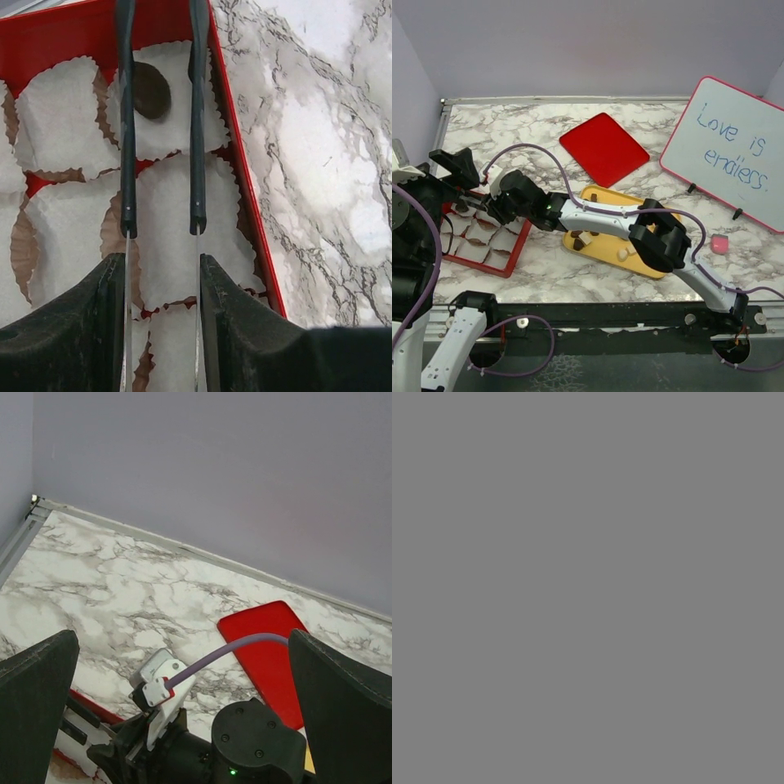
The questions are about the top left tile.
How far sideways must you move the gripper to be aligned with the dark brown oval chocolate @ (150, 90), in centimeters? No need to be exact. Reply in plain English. Measured sideways from the fingers, the position of the dark brown oval chocolate @ (150, 90) is 1 centimetre left.
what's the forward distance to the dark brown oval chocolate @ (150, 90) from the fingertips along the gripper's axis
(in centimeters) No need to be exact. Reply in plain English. For the fingertips to be even with the dark brown oval chocolate @ (150, 90), the arm must advance 12 centimetres.
